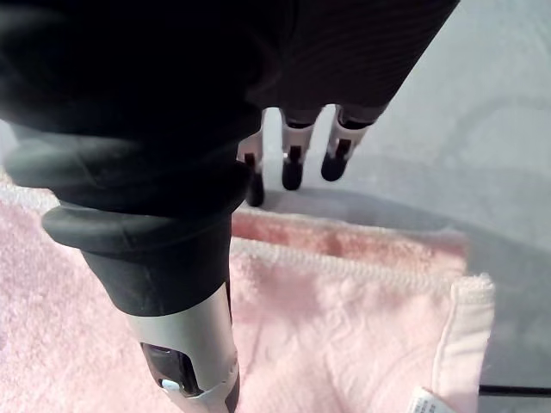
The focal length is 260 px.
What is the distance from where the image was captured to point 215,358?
77 mm

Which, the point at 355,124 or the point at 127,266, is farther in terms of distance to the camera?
the point at 355,124

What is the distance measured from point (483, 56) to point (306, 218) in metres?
0.151

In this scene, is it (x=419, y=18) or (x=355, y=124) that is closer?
(x=419, y=18)

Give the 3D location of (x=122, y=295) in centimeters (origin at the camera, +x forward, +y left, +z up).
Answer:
(6.1, 3.4, -1.9)

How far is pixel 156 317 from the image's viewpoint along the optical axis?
6.3 centimetres

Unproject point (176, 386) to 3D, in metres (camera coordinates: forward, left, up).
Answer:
(0.075, 0.027, -0.050)

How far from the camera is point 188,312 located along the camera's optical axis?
0.066 meters

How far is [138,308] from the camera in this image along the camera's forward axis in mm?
62

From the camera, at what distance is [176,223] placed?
5.2 cm

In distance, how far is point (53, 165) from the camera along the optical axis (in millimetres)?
48

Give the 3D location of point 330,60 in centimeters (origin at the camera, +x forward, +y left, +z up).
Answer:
(7.4, -1.8, 4.4)

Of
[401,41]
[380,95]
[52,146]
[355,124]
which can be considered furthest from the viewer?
[355,124]

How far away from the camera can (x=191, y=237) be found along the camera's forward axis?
0.185 ft

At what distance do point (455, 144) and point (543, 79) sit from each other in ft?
0.239

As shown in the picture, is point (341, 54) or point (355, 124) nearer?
point (341, 54)

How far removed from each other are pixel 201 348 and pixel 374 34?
3.65 inches

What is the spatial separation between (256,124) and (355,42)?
3.3cm

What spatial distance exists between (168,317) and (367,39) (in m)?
0.085

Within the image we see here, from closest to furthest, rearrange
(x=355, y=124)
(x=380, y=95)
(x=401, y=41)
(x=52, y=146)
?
(x=52, y=146) < (x=401, y=41) < (x=380, y=95) < (x=355, y=124)

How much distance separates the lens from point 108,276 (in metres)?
0.061

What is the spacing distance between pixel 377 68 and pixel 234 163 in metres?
0.055

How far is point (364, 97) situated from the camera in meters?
0.096
